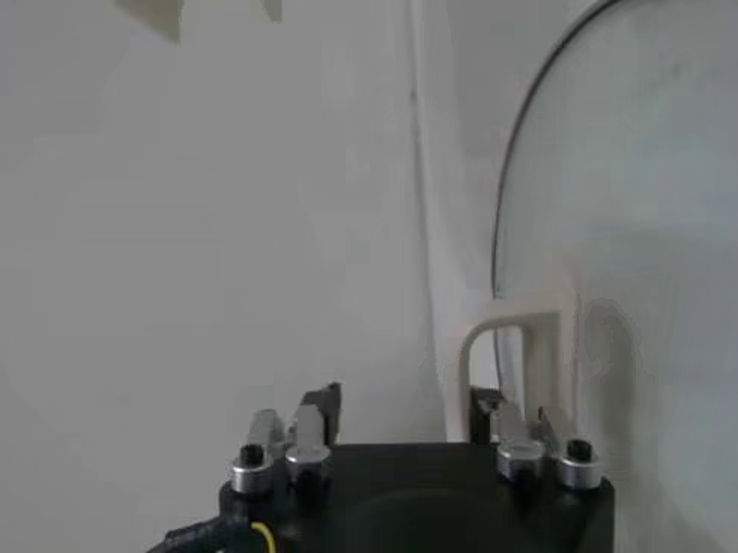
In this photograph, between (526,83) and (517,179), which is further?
(517,179)

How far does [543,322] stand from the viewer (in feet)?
0.684

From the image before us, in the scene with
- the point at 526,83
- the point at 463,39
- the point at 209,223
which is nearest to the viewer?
the point at 526,83

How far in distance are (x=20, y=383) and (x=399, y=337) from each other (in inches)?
18.41

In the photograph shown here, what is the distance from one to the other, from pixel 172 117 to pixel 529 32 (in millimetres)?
419

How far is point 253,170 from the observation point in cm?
55.9

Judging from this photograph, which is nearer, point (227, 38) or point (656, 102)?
point (656, 102)

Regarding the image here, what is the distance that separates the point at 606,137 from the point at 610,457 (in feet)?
0.433

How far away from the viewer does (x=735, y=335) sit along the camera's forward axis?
0.137 meters

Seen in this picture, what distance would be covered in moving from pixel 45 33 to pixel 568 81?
21.23 inches

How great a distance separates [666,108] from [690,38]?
20mm

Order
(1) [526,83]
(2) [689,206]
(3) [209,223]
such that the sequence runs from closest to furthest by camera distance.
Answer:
1. (2) [689,206]
2. (1) [526,83]
3. (3) [209,223]

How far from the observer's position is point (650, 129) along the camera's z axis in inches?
6.43

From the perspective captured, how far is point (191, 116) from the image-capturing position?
540mm

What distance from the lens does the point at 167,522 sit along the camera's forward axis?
0.660 metres

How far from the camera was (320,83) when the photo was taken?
0.542 meters

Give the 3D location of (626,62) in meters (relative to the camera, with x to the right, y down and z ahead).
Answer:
(0.089, -0.074, 0.172)

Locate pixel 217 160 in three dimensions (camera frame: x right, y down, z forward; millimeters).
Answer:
(-169, -129, 553)

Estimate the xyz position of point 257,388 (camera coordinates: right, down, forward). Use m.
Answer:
(-0.140, 0.141, 0.623)

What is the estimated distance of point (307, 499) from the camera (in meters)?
0.149

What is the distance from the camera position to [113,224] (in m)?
0.562

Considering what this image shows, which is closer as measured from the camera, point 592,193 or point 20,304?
point 592,193

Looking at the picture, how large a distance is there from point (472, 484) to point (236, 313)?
0.485 meters
